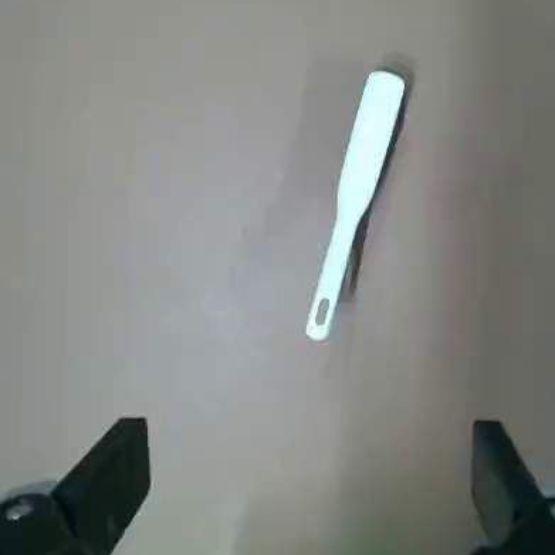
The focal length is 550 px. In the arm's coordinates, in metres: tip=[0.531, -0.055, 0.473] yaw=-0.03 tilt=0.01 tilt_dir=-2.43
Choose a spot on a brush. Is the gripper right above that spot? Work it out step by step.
Brush: at (352, 203)
Going straight down, the gripper lands at: (345, 244)
Offset right in the picture: about 0.007 m
Offset up in the picture: about 0.041 m
Picture right, in the arm's axes = (cos(yaw), sin(yaw)) = (cos(-0.03), sin(-0.03)) = (1.000, -0.030)
Picture up, in the arm's axes = (-sin(yaw), cos(yaw)) = (0.030, 1.000)
Move = offset right * picture right + offset up * picture up = 0.007 * (1.000, -0.030) + 0.041 * (0.030, 1.000) = (0.008, 0.041) m
Target = tip + move = (0.531, -0.055) + (0.008, 0.041) = (0.539, -0.014) m
Distance to move = sqrt(0.008^2 + 0.041^2) = 0.042 m
Lined up (within 0.02 m)? 0.042 >= 0.02, so no
